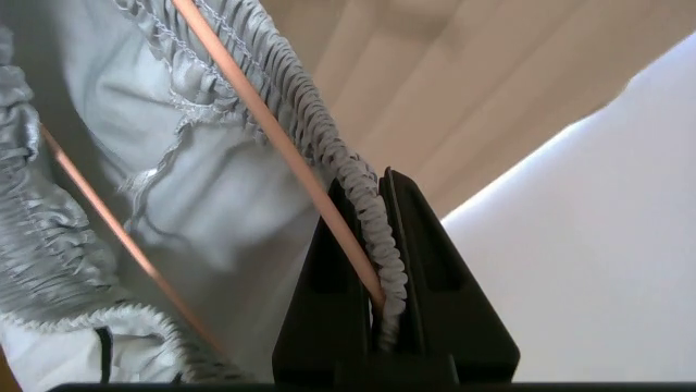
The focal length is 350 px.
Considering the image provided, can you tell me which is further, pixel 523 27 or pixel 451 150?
pixel 451 150

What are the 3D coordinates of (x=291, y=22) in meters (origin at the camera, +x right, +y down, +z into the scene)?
(-0.098, -0.314, 0.641)

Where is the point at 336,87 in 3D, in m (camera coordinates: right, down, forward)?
(-0.021, -0.243, 0.799)

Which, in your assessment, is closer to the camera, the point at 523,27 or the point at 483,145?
the point at 523,27

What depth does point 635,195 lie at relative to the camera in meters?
0.717

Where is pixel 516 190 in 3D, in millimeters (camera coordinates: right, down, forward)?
(451, -15, 938)

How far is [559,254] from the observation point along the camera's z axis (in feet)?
2.753

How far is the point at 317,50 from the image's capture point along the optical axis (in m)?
0.712

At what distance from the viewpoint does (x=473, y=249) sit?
104.2 centimetres

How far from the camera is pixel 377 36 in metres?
0.702

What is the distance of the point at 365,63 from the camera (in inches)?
29.62

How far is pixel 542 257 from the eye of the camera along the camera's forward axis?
0.875 m

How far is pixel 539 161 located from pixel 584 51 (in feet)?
0.918

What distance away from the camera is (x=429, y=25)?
2.221 feet

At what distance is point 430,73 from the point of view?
75.5cm

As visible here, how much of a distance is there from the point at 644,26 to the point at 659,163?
0.852 ft

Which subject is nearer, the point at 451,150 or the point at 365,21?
the point at 365,21

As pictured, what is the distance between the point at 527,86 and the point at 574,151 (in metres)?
0.200

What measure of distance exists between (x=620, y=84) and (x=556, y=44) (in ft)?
0.615

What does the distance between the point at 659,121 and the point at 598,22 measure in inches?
9.25

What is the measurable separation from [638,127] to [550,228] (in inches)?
10.92
